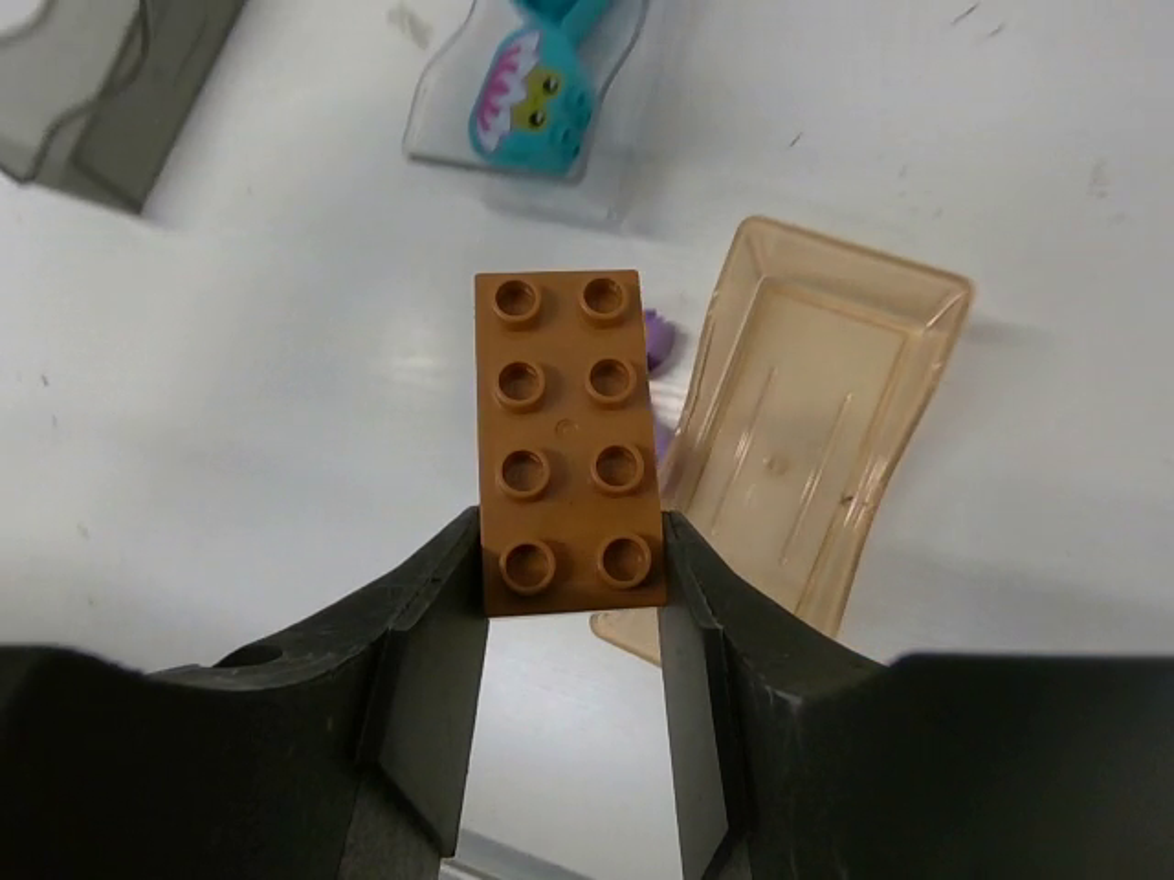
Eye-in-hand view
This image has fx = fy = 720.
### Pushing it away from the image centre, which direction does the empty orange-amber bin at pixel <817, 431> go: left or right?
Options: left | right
right

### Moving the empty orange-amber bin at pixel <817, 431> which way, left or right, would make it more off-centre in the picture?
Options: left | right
right

